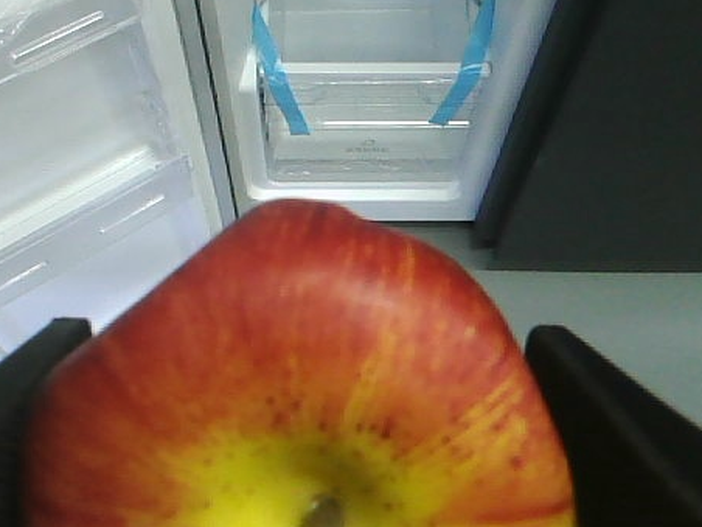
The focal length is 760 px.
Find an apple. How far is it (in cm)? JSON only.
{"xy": [300, 364], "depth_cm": 8.7}
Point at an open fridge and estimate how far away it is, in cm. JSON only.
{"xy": [362, 25], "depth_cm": 129.8}
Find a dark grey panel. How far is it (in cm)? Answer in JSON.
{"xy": [690, 53], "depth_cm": 76.6}
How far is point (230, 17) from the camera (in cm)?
84.4
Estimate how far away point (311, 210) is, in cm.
10.4
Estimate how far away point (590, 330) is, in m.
1.154
